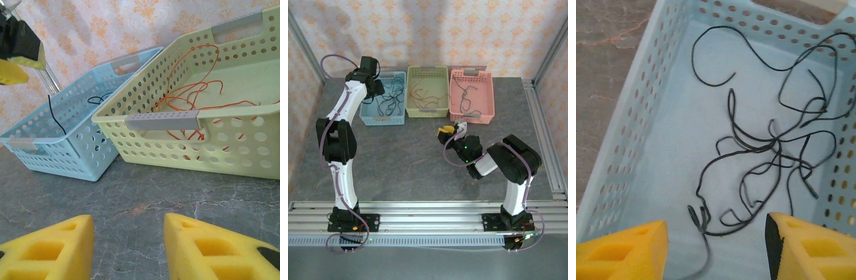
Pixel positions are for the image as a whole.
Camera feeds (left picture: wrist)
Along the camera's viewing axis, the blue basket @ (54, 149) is 0.287 m out.
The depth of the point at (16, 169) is 0.453 m.
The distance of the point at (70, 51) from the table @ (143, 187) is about 0.525 m.
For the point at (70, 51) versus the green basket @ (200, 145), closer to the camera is the green basket @ (200, 145).
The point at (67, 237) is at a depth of 0.071 m.
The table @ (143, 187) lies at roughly 0.269 m from the camera.
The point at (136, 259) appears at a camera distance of 0.198 m.
